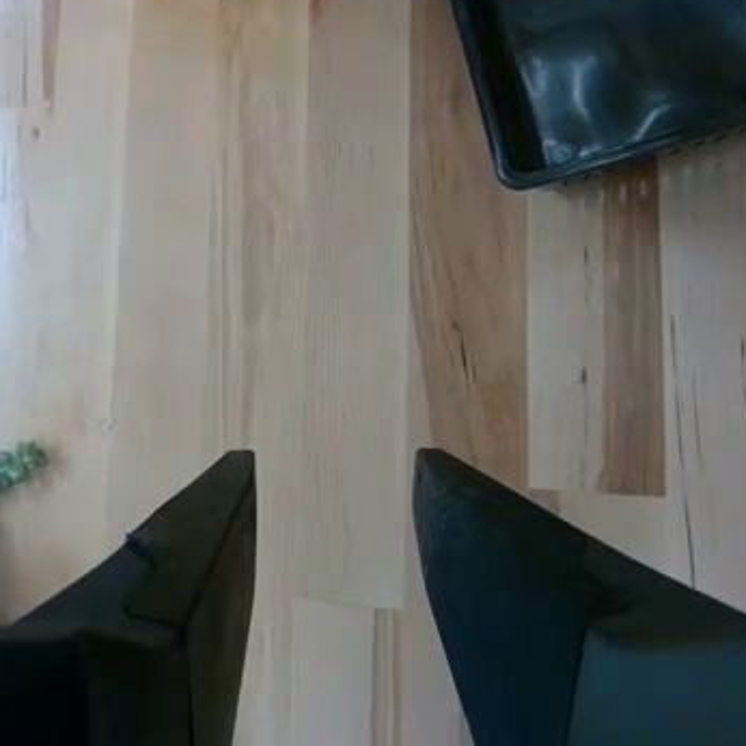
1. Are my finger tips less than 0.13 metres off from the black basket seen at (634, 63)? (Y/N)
N
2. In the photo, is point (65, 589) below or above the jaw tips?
below
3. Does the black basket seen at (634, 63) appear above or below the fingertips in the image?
above
